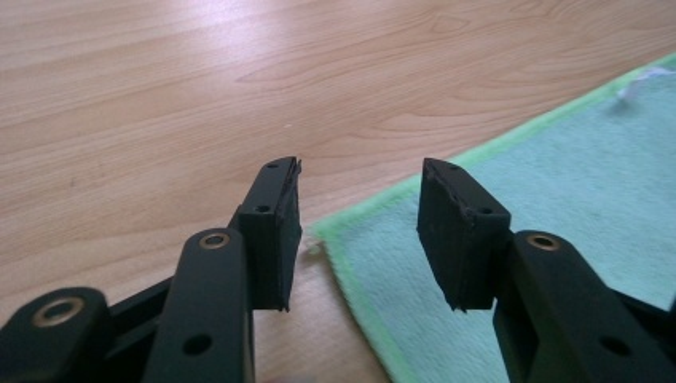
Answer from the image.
the point at [410, 122] camera range: 17.6 centimeters.
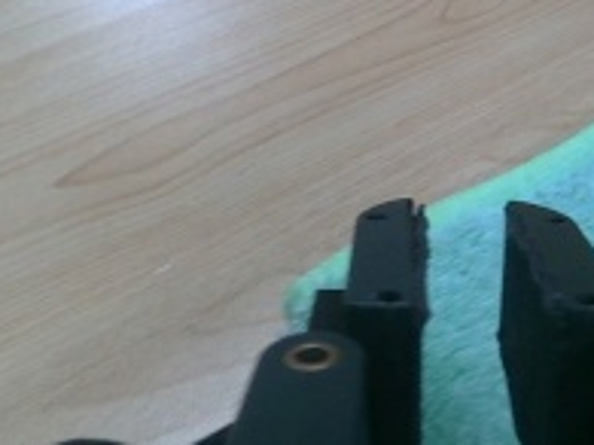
the point at [190, 7] camera range: 22.1 centimeters.
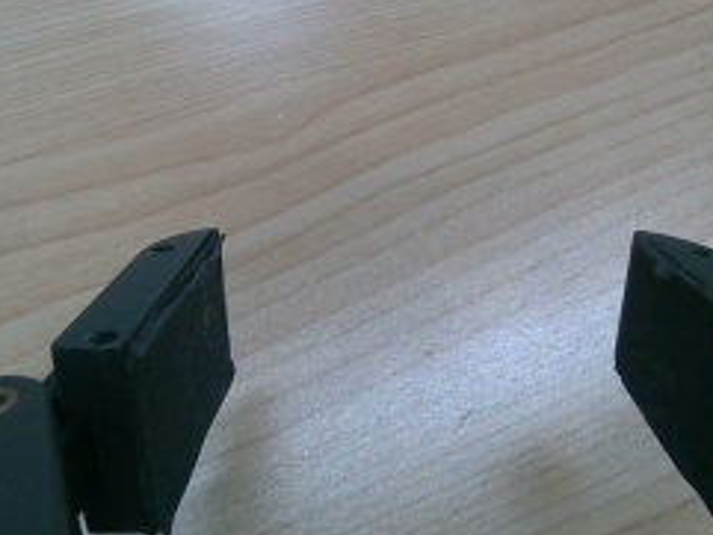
the point at [143, 297] camera range: 8.0 centimeters.
